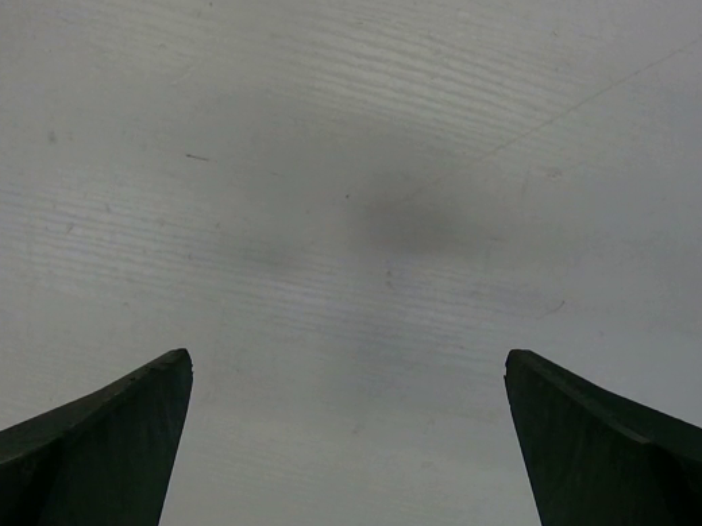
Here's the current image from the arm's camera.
Of the surface at (29, 347) and the surface at (100, 494), the shallower in depth is the surface at (100, 494).
From where the picture was taken, the surface at (6, 470) is about 7 cm away.
From the camera's viewpoint, the farther of the surface at (571, 492) and the surface at (250, 294) is the surface at (250, 294).
The surface at (100, 494) and the surface at (39, 8) are 20 cm apart.
